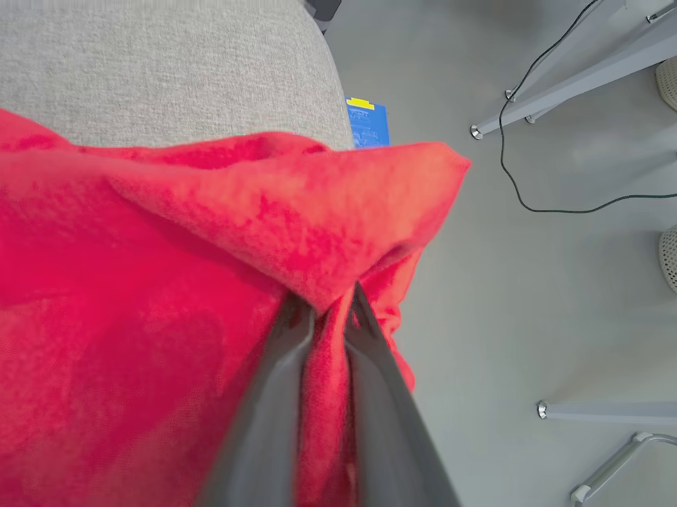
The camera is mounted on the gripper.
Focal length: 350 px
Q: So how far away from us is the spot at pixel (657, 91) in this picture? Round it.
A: 133 cm
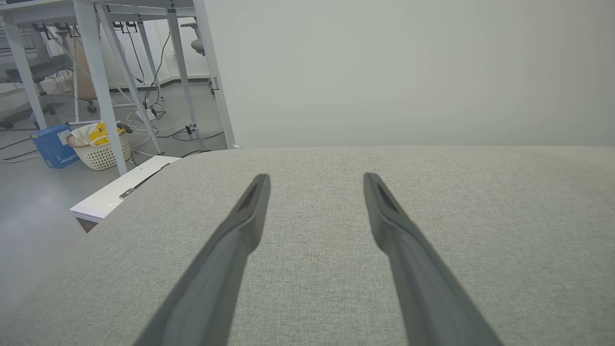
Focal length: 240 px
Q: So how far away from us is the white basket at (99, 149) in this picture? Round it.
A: 121 cm
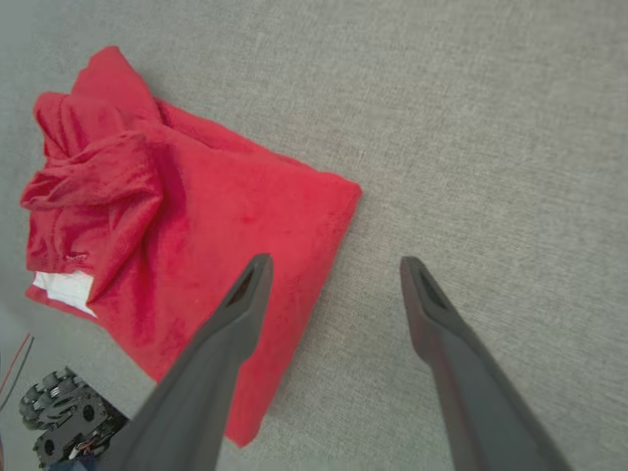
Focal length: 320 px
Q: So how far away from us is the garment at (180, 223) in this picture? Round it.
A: 17 cm
